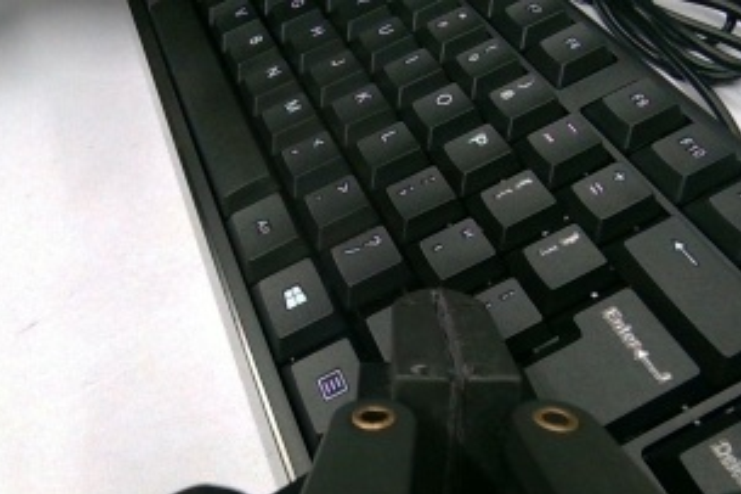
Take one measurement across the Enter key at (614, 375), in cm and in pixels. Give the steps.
Physical size: about 2.0 cm
Opposite edges: (581, 337), (652, 419)
Size in the image = sqrt((652 - 581)^2 + (419 - 337)^2) = 108 px
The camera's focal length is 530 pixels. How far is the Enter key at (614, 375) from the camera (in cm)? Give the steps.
Depth = focal length * physical size / size in the image = 530 * 2.0 / 108 = 9.8 cm
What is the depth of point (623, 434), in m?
0.10
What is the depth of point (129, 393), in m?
0.14
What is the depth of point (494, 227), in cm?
12.4
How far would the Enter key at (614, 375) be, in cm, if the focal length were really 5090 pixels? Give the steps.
Depth = focal length * physical size / size in the image = 5090 * 2.0 / 108 = 94.3 cm
